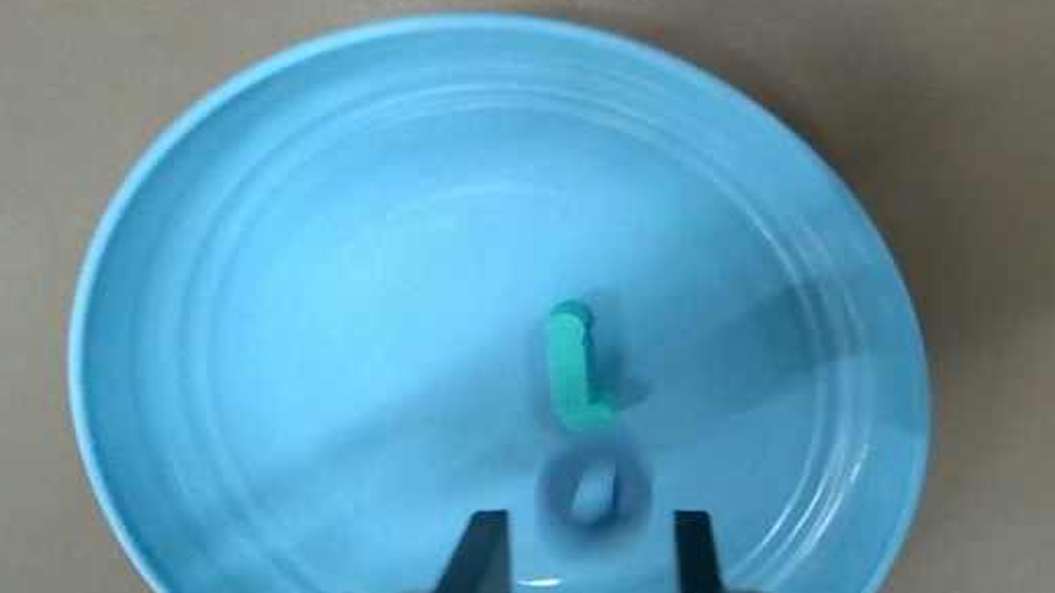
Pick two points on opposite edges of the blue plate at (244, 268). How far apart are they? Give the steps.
Real size ≈ 19.0 cm
Opposite edges: (100, 224), (911, 518)
Size in pixels = √((911 - 100)² + (518 - 224)²) = 863 px
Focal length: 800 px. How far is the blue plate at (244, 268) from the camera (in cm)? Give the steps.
Depth = focal length · real size / size in pixels = 800 · 19.0 / 863 = 17.6 cm
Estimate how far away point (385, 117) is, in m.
0.174
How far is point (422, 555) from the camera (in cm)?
21.5
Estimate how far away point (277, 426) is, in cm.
20.2
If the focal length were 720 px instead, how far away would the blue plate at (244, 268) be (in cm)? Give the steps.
Depth = focal length · real size / size in pixels = 720 · 19.0 / 863 = 15.9 cm
